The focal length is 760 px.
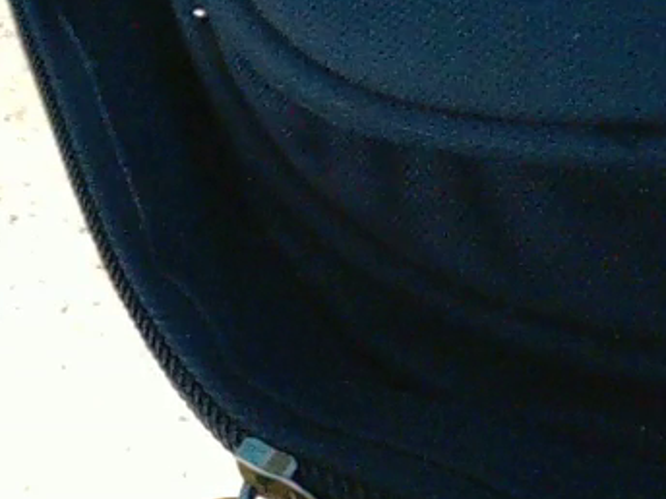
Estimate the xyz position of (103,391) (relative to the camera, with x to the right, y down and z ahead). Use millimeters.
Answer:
(-59, 36, 189)

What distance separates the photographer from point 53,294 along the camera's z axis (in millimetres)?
195

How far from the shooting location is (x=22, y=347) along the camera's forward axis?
19.9 centimetres

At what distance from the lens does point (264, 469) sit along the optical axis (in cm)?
8.7

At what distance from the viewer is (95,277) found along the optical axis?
189 millimetres

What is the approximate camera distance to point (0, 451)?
20.4 cm

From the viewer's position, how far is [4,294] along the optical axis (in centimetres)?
20.2

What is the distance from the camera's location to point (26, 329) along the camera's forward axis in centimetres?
19.9

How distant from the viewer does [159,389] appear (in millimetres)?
182

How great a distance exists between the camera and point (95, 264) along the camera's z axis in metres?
0.189
